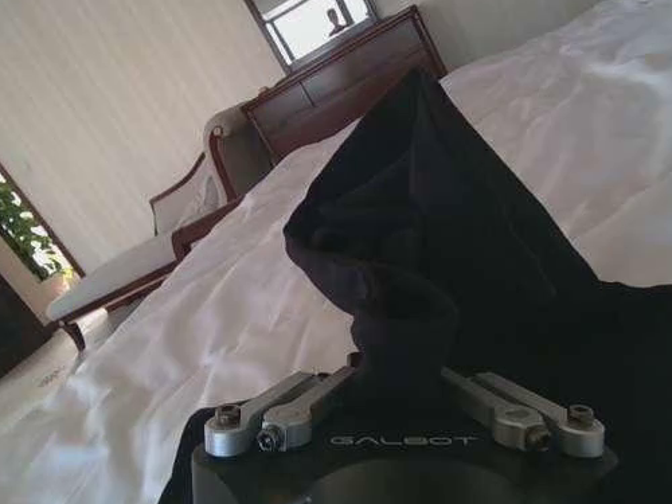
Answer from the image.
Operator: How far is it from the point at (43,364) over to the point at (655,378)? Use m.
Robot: 4.4
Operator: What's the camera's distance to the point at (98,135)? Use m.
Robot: 3.8
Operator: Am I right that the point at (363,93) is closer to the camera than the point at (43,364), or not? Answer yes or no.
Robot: Yes
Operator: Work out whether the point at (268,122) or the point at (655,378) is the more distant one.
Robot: point at (268,122)
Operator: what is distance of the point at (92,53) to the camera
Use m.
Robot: 3.6
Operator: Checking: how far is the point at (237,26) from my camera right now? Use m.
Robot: 3.4
